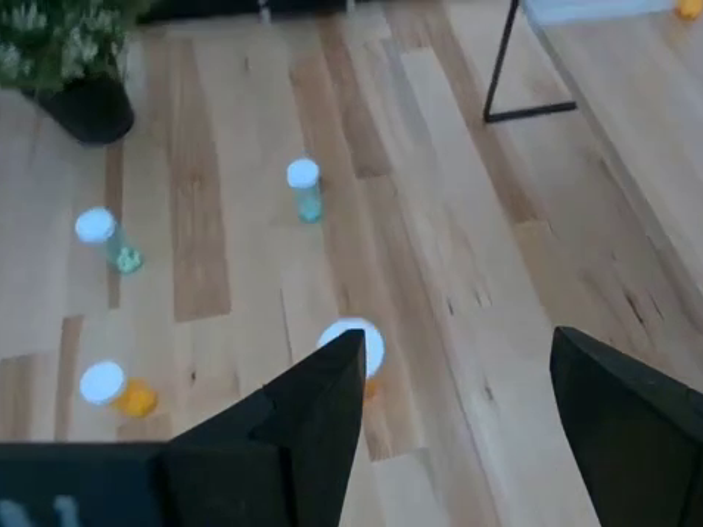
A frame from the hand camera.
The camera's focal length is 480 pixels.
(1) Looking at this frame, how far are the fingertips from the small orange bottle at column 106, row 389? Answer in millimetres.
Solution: 294mm.
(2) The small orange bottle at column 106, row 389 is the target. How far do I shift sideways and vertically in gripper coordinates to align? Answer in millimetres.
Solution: Left: 211mm, down: 124mm.
